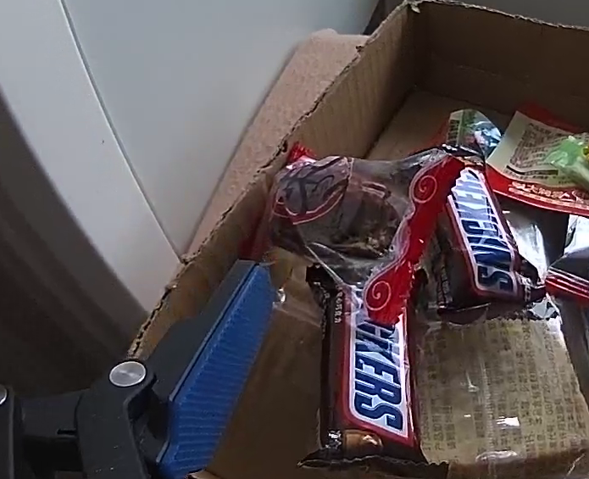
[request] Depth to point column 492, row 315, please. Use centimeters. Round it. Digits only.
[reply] 15
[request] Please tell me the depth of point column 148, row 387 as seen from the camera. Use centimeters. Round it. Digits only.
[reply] 8
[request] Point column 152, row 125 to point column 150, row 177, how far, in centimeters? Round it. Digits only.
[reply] 2
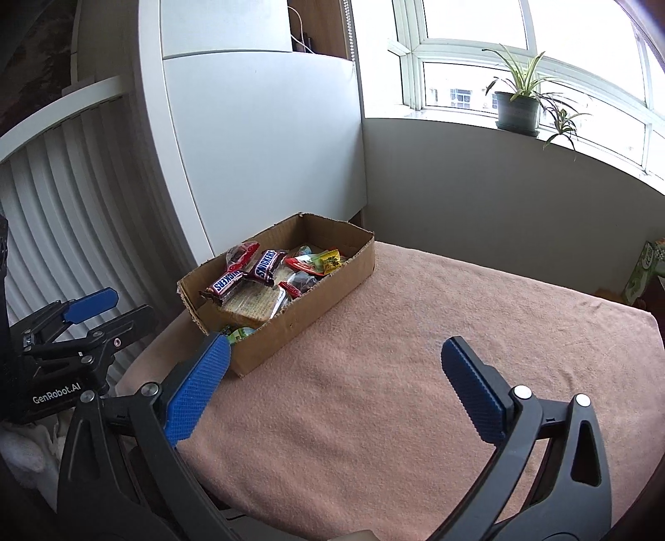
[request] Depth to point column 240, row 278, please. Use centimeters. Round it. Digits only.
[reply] 32
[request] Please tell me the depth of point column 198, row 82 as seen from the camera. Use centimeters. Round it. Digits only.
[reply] 28
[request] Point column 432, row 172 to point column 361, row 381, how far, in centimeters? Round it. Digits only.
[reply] 69
